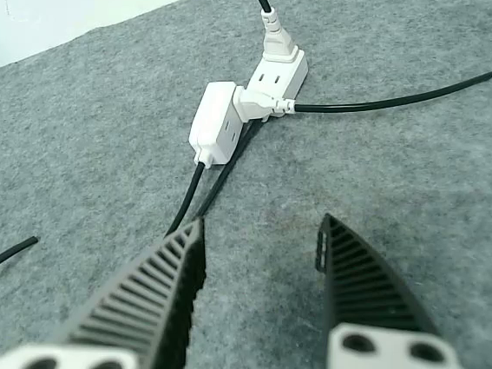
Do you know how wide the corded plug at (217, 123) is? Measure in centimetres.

3.2 cm.

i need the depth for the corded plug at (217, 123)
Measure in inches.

9.4 in.

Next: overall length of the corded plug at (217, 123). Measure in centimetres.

5.6 cm.

